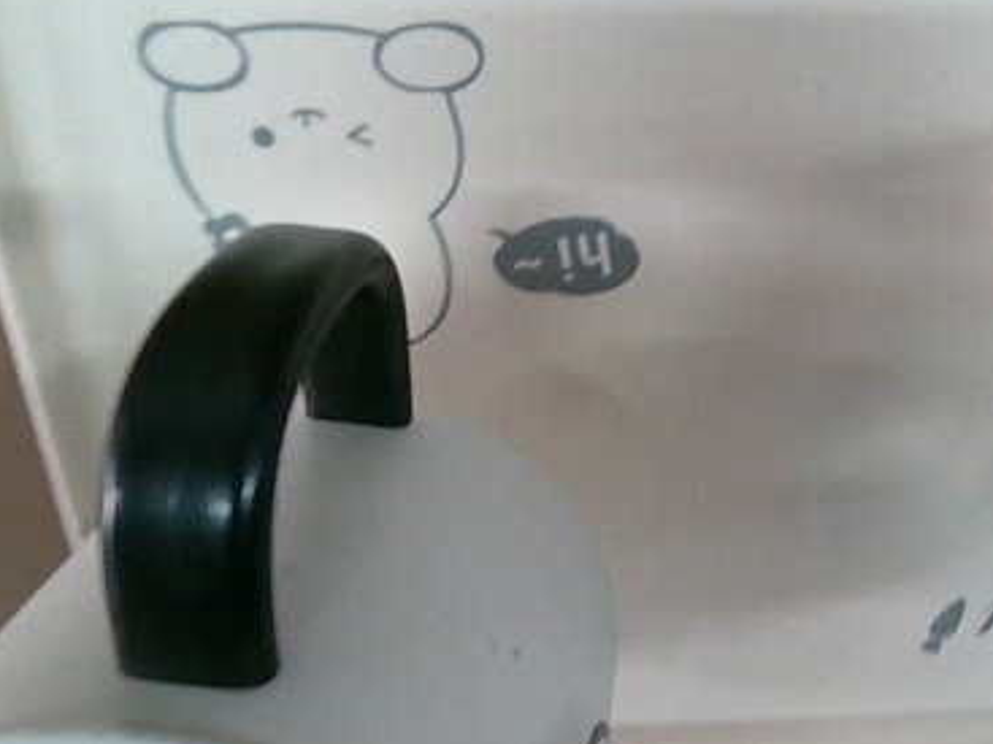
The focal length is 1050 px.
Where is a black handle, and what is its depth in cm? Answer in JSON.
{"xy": [293, 307], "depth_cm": 10.5}
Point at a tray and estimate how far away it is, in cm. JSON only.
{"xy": [694, 90], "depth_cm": 19.6}
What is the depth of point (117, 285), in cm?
20.3
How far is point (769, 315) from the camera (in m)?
0.218
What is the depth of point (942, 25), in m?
0.193
